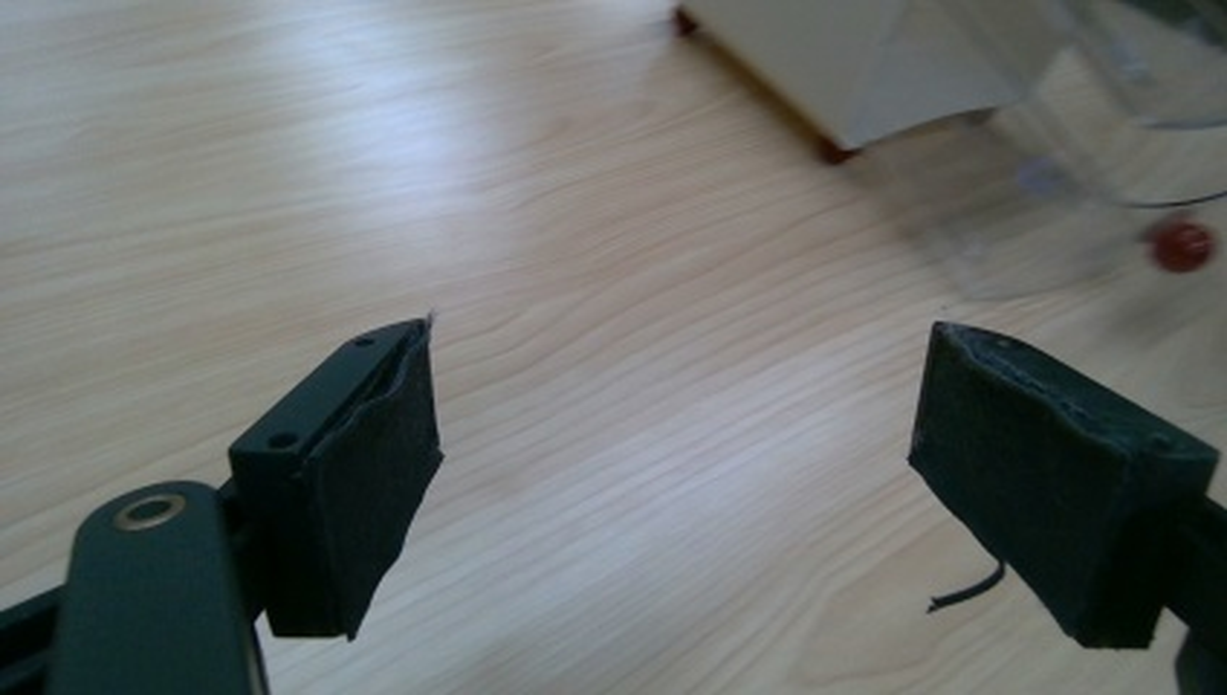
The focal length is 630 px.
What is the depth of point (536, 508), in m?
0.167
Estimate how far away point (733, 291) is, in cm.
22.4
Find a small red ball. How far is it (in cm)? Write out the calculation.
Location: (1182, 238)
Edges: (1182, 218), (1182, 270)
Span in pixels = 270 - 218 = 52 px
True span ≈ 1.8 cm
Depth = focal length * true span / span in pixels = 630 * 1.8 / 52 = 21.8 cm
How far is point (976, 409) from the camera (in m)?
0.085
